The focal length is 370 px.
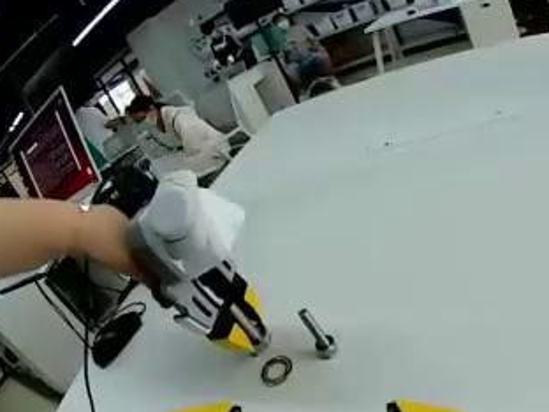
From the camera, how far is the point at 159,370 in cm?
44.5

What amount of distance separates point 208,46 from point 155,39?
3.494ft

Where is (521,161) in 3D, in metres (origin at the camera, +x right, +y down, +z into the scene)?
(0.334, -0.070, 0.426)

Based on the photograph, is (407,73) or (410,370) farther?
(407,73)

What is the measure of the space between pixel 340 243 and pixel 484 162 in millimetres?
240

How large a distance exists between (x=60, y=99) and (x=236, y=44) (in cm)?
400.5

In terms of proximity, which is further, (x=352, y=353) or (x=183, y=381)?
(x=183, y=381)

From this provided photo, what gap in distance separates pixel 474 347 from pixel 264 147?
86.0cm

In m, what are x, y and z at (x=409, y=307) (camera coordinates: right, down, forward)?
(0.131, 0.097, 0.335)

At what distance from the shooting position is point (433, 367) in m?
0.266

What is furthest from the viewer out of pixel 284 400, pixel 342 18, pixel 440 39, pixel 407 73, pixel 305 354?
pixel 342 18

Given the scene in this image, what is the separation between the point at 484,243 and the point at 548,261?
0.076 m

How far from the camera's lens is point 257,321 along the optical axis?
39.5 centimetres

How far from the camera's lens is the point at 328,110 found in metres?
1.070

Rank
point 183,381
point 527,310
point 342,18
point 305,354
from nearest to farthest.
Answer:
point 527,310
point 305,354
point 183,381
point 342,18

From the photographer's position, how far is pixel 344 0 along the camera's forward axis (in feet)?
14.910

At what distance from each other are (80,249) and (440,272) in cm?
34.5

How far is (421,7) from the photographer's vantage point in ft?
8.415

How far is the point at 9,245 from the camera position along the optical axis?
0.246m

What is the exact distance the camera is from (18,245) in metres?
0.251

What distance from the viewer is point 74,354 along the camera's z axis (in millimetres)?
1810

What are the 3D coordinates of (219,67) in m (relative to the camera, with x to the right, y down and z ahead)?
(-0.729, -1.798, 4.567)

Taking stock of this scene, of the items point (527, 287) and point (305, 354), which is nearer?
point (527, 287)
